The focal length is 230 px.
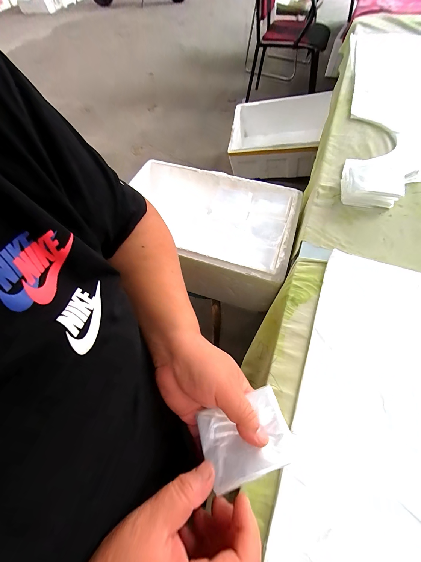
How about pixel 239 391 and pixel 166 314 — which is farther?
pixel 166 314

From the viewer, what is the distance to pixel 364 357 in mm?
296

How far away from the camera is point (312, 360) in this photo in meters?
0.298

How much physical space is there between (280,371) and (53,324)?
257 millimetres

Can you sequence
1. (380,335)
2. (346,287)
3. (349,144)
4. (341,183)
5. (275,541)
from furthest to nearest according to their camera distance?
(349,144) > (341,183) > (346,287) > (380,335) > (275,541)

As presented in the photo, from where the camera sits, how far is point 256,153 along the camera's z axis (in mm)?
1287

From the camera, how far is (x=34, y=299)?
0.143m

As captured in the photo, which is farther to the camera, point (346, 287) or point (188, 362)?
point (346, 287)

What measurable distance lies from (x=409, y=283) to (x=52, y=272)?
0.427 m

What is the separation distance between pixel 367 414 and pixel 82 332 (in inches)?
12.13

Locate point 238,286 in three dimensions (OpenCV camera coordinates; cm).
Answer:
(5.8, 1.2, 49.0)

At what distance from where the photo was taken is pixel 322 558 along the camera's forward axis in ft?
0.689

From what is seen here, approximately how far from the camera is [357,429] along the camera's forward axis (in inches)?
10.27

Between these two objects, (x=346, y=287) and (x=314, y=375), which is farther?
(x=346, y=287)

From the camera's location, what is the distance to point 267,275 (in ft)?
1.427

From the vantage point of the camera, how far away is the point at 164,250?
305 mm

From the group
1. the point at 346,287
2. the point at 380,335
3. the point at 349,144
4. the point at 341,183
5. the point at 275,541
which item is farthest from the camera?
the point at 349,144

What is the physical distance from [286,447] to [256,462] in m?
0.030

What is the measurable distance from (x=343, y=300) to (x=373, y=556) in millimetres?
259

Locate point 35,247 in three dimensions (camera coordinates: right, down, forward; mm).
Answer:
(-111, -21, 149)

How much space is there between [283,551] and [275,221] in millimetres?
494

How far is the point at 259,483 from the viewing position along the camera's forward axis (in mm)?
242

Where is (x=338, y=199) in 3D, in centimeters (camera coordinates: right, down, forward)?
(24.5, -15.5, 44.9)
